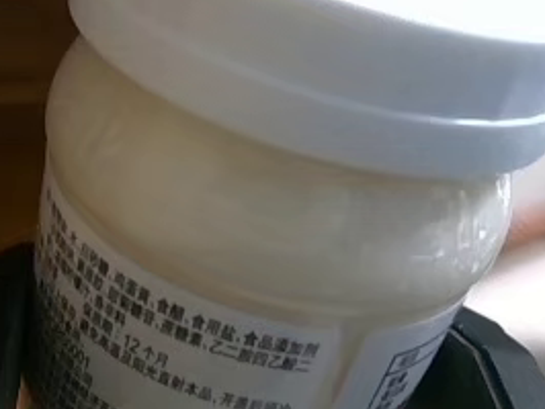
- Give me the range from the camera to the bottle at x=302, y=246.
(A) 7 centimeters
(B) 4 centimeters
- A
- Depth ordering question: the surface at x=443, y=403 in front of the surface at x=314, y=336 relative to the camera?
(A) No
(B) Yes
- A
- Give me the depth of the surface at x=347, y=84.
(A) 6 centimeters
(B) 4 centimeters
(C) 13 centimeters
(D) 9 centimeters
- A
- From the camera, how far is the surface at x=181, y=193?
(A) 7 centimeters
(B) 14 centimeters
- A
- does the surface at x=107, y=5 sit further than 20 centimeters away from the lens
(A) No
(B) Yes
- A
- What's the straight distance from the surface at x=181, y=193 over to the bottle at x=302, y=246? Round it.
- 1 centimeter
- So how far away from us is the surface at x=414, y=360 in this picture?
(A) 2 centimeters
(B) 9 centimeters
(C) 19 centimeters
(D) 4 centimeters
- B
